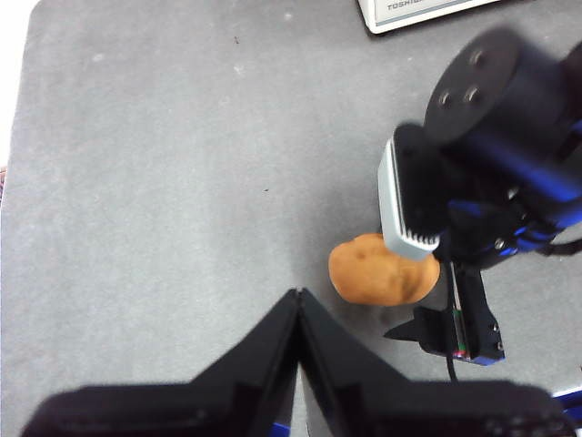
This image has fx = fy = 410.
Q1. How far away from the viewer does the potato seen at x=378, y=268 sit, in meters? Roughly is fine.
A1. 0.35

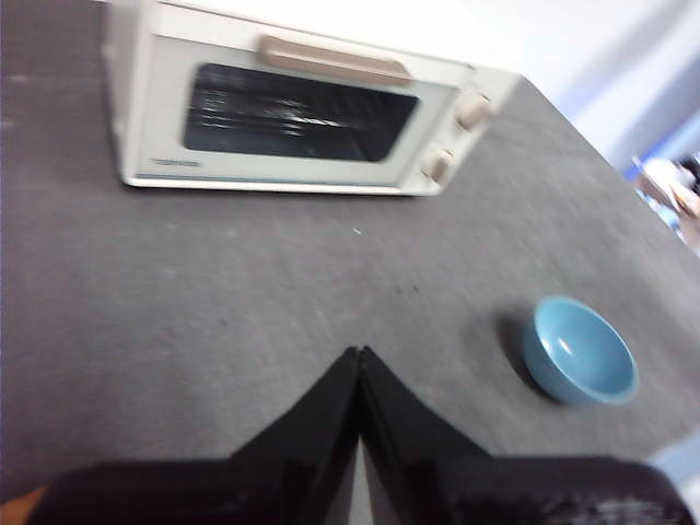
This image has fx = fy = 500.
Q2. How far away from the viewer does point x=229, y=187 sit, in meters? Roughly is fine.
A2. 0.49

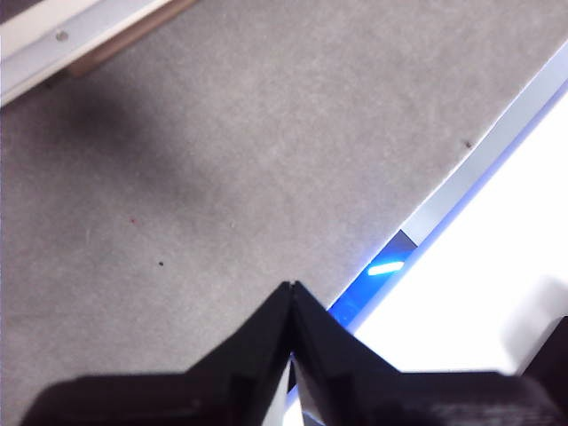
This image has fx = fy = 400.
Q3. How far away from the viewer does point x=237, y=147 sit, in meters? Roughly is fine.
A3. 0.31

